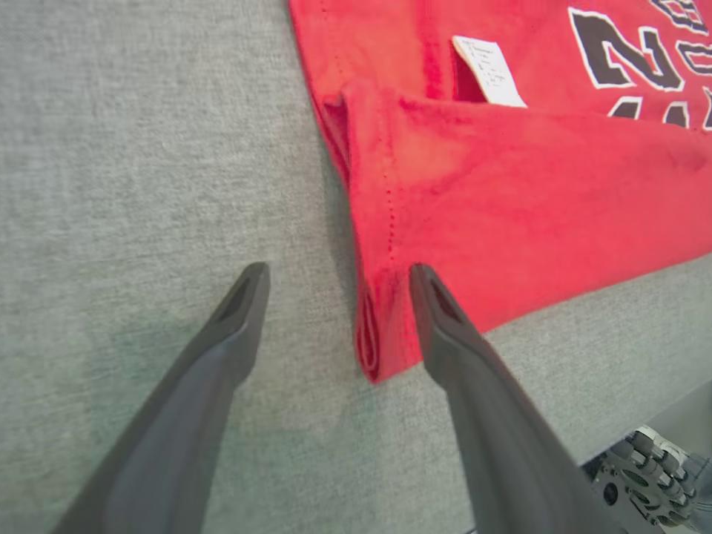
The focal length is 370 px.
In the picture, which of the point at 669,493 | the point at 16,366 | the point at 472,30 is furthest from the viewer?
the point at 669,493

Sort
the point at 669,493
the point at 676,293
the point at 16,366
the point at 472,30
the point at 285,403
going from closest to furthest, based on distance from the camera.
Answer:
1. the point at 16,366
2. the point at 285,403
3. the point at 472,30
4. the point at 676,293
5. the point at 669,493

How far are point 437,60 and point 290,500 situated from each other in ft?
0.512

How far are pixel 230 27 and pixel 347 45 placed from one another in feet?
0.123

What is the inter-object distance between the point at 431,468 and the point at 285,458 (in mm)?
54

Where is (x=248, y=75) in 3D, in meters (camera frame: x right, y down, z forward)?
(-0.033, -0.059, 0.107)

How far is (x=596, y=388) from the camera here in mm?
167

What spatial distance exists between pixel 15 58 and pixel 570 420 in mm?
228

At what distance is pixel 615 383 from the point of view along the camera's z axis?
6.81 inches

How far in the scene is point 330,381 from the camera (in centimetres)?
11.4

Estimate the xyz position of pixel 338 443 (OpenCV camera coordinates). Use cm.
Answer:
(-0.6, 5.6, 11.6)

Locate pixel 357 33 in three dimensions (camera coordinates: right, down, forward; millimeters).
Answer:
(1, -79, 119)

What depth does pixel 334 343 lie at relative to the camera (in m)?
0.114

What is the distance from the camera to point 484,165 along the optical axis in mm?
135

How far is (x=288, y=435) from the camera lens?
10.9 centimetres

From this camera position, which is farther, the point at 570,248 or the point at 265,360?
the point at 570,248

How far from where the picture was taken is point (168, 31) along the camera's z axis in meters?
0.098

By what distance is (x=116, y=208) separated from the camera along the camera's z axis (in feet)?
0.295

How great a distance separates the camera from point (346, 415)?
117mm

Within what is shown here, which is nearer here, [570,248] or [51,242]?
[51,242]

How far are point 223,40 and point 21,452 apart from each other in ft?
0.408

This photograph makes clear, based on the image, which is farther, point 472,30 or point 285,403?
point 472,30

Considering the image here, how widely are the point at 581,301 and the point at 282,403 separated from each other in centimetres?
13.2
